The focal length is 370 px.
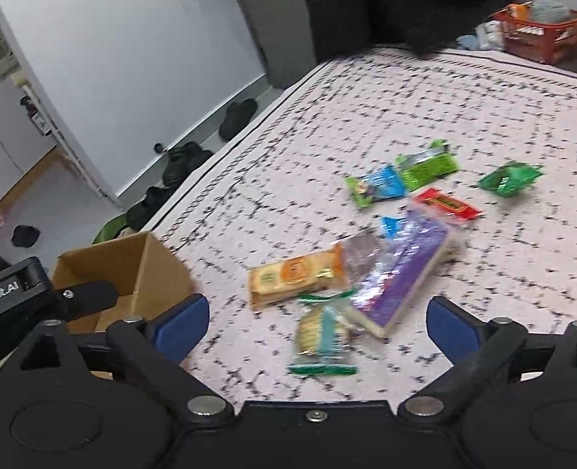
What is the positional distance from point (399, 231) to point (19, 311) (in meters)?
0.280

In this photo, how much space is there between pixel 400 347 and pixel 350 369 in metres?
0.044

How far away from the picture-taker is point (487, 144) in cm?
38.8

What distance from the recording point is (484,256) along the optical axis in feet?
0.992

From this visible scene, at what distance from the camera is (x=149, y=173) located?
1.408 meters

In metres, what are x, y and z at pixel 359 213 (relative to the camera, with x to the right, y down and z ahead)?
(0.077, -0.023, 0.398)

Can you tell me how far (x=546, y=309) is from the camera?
0.803 ft

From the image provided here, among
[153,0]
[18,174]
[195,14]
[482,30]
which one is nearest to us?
[482,30]

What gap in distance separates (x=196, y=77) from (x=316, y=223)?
126.4 centimetres

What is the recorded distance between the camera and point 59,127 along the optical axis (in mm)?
1178

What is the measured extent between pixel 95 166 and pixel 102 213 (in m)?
0.255

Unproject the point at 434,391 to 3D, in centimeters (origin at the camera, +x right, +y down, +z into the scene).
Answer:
(2.6, 3.0, 6.1)

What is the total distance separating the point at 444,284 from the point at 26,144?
2.513 meters

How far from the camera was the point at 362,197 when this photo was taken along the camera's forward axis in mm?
393

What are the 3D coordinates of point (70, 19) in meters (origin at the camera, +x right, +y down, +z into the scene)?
(-0.768, -0.711, 0.951)

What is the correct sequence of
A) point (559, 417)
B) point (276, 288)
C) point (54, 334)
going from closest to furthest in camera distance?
point (559, 417)
point (54, 334)
point (276, 288)

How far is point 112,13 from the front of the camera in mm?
1051

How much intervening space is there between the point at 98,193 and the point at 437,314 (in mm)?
1686

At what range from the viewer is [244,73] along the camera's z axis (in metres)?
1.580

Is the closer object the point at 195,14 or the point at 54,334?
the point at 54,334

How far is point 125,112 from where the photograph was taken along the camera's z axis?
4.120ft

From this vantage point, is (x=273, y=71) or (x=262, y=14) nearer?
(x=262, y=14)
